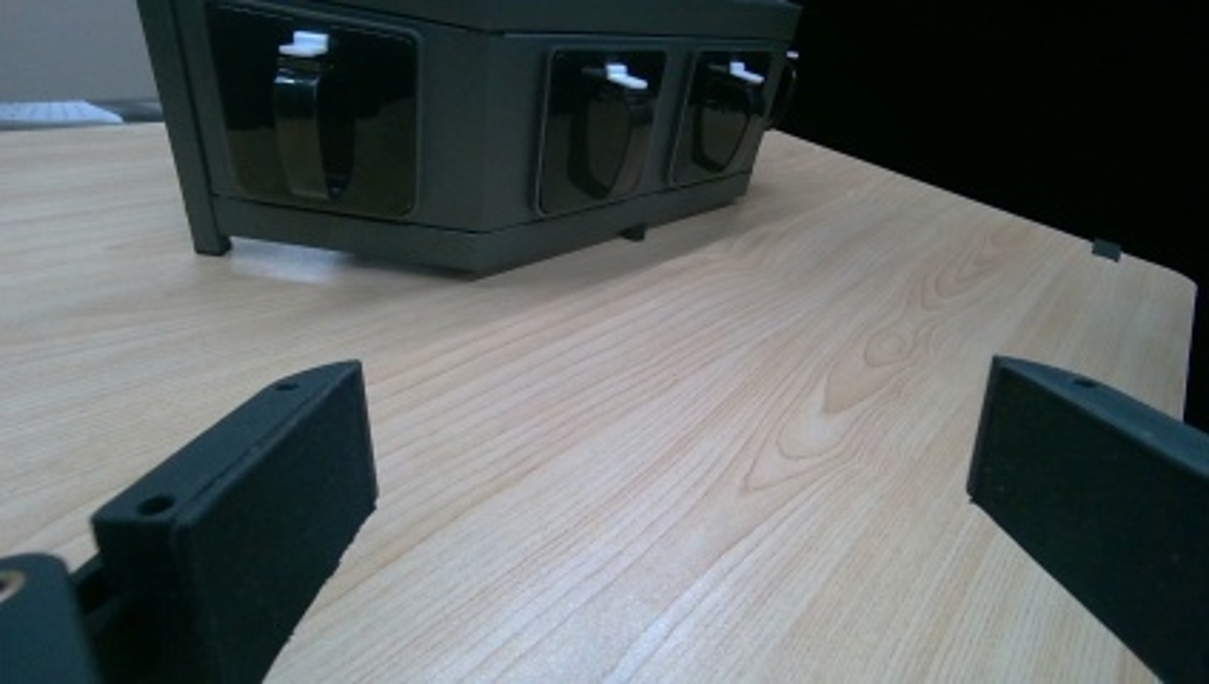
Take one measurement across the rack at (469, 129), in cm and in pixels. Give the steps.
Real size ≈ 36.1 cm
Edge pixels: (169, 136), (762, 136)
Size in pixels = 762 - 169 = 593 px
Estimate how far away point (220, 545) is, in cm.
6.1
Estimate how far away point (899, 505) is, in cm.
24.0
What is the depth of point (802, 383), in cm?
30.1
